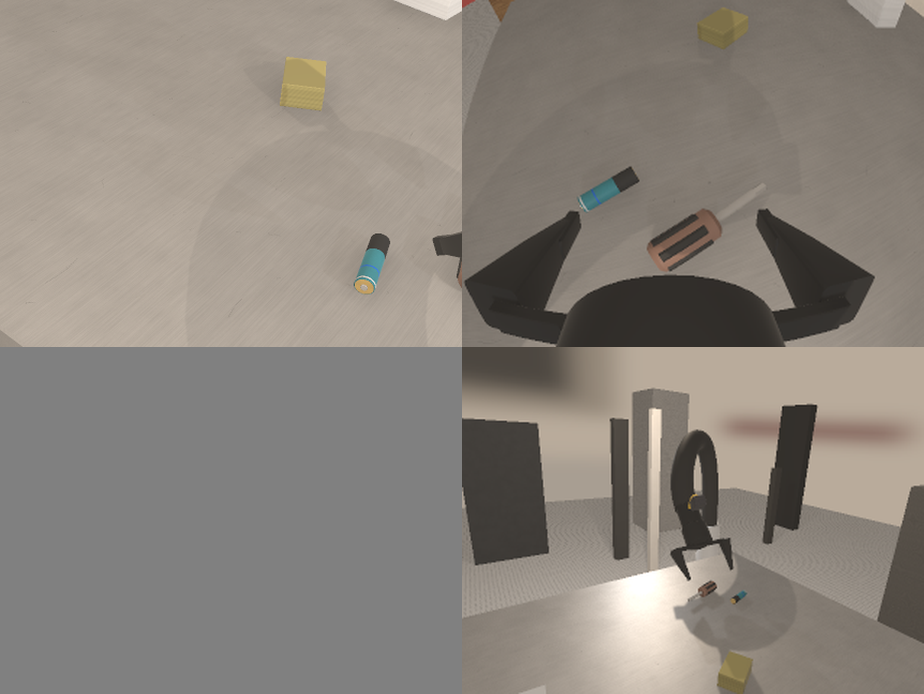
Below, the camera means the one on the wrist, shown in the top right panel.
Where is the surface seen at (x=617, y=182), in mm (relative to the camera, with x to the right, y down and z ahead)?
(-57, 7, 205)

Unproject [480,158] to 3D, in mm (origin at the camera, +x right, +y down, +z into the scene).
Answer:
(-236, -13, 242)

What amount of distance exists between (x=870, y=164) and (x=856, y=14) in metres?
0.291

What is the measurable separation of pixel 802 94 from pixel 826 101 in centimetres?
2.6

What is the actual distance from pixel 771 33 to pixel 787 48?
0.114 ft

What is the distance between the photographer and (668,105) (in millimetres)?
257

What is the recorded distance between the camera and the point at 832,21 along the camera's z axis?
0.321m

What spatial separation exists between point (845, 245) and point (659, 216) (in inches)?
5.70

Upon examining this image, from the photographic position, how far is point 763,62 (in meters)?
0.281

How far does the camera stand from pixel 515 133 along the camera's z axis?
0.838 ft

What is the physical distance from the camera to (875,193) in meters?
0.200

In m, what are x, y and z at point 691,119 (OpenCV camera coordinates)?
(-0.002, -0.049, 0.247)

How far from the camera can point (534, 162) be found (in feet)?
0.770

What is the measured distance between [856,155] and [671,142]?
16.8 centimetres

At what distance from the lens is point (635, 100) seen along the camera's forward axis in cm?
26.3

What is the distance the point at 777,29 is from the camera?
31.2cm

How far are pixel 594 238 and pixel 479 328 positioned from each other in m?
0.140

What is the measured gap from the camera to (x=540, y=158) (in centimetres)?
23.7
